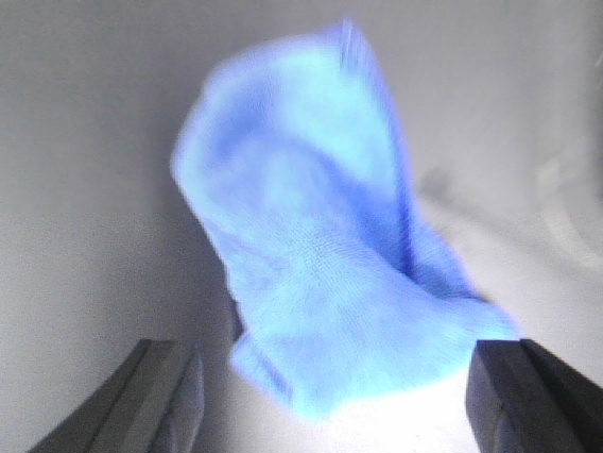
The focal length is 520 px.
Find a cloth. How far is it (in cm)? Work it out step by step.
Location: (320, 256)
Edges: (226, 63), (398, 390)
Apparent span = √((398 - 226)² + (390 - 63)²) = 369 px
Actual span ≈ 16.0 cm
Distance from the camera = focal length · actual span / apparent span = 520 · 16.0 / 369 = 22.5 cm
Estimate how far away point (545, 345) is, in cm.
24.0
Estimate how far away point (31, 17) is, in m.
0.221
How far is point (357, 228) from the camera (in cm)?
22.7
